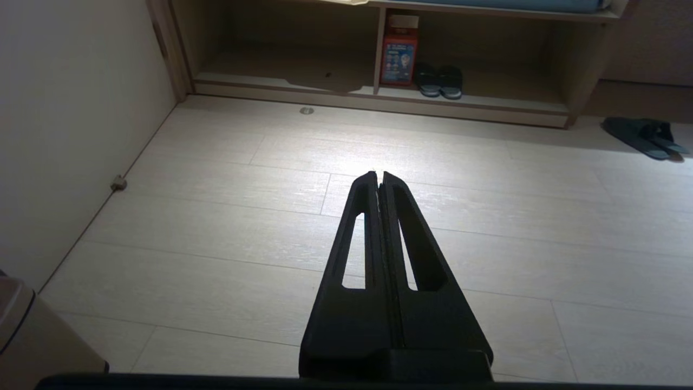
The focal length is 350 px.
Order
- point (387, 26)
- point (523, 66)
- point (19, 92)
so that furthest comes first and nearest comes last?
1. point (523, 66)
2. point (387, 26)
3. point (19, 92)

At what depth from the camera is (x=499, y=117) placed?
1455 millimetres

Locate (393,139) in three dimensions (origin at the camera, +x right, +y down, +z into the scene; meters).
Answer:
(0.177, -0.226, 1.355)

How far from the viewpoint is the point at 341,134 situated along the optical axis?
1.375 m

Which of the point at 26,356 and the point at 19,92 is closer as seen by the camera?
the point at 26,356

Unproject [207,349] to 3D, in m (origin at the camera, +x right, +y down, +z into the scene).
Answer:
(-0.308, 0.331, 0.769)

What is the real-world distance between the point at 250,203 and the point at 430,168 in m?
0.618

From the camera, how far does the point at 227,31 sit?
1.767 meters

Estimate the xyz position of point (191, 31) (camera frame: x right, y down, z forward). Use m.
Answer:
(-0.652, -0.697, 1.465)

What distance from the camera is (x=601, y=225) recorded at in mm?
1062

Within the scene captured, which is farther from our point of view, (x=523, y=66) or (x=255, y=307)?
(x=523, y=66)

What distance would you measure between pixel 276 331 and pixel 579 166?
1.181 metres

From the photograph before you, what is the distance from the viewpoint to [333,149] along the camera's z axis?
4.271ft

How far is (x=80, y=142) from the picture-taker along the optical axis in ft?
3.246

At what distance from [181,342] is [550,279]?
91.6 centimetres

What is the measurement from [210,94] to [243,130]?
1.102 feet

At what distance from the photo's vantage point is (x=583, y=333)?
2.643ft

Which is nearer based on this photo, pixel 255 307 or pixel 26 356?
pixel 26 356

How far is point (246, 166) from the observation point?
1.211 m

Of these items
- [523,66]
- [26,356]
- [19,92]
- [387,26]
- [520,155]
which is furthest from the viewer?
[523,66]

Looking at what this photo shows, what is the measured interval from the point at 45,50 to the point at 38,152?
25.7 cm

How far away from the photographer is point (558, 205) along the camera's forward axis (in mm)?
1120

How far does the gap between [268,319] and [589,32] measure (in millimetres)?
1521
